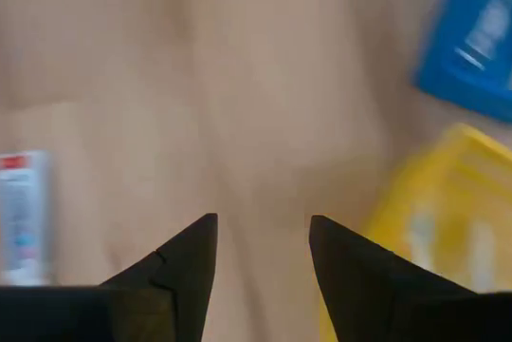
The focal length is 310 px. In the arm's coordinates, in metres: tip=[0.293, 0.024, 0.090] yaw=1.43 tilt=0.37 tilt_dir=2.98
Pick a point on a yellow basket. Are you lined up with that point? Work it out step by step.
Yellow basket: pixel (459, 218)
Going straight down, the gripper lands at: (256, 202)
Offset right in the picture ~ 0.139 m
Offset up in the picture ~ -0.012 m
Picture right, in the arm's axes = (cos(yaw), sin(yaw)) = (cos(1.43), sin(1.43)) = (0.140, 0.990)
Picture up, in the arm's axes = (-sin(yaw), cos(yaw)) = (-0.990, 0.140)
Move = offset right * picture right + offset up * picture up = 0.139 * (0.140, 0.990) + (-0.012) * (-0.990, 0.140) = (0.031, 0.136) m
Target = tip + move = (0.293, 0.024) + (0.031, 0.136) = (0.324, 0.160) m
Length of the move = sqrt(0.031**2 + 0.136**2) = 0.139 m
Lined up (within 0.02 m)? 0.139 >= 0.02, so no
